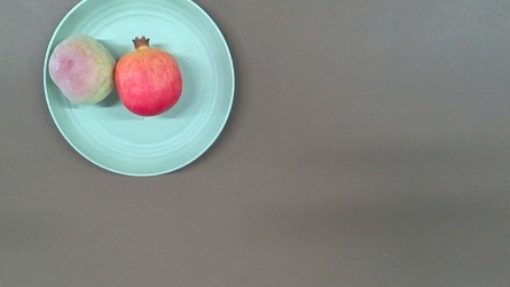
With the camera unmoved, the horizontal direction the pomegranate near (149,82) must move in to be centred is right.
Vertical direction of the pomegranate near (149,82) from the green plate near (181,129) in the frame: up
